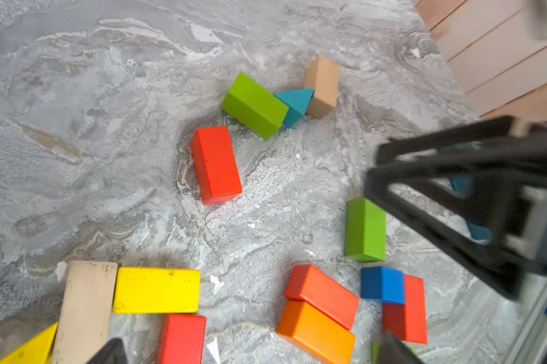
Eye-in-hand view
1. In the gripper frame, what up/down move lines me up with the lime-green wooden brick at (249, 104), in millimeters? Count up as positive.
20
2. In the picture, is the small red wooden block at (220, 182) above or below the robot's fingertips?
above
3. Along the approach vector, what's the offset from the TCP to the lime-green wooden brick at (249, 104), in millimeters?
219
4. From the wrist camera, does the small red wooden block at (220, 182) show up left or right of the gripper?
left
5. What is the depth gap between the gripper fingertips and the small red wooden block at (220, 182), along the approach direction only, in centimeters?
16.0
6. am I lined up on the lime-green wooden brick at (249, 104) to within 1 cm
no
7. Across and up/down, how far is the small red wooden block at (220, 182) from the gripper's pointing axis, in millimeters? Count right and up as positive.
-27, -28
